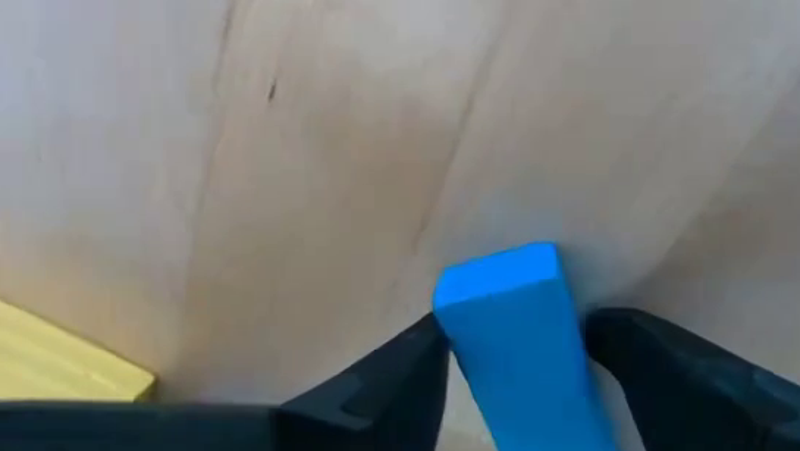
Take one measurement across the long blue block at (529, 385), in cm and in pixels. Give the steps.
Actual size ≈ 2.3 cm
Opposite edges: (475, 402), (588, 368)
Apparent size = √((588 - 475)² + (402 - 368)²) = 118 px
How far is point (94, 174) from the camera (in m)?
0.100
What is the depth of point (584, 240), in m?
0.094
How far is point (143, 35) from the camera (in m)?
0.085
